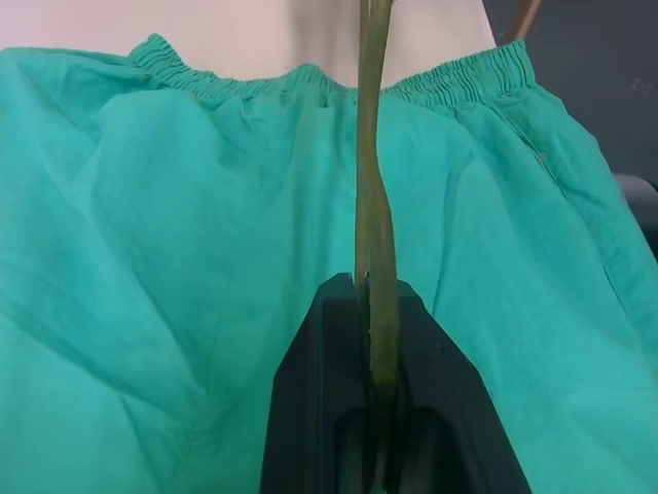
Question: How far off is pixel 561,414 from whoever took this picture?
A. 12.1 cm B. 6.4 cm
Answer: A

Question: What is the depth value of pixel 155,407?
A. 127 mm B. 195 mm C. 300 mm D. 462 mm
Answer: A

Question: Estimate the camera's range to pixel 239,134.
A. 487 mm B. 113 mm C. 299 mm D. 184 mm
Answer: D

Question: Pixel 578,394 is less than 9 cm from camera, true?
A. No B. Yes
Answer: A

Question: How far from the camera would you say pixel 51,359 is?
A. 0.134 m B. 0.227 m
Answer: A

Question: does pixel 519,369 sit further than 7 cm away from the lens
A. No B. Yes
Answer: B

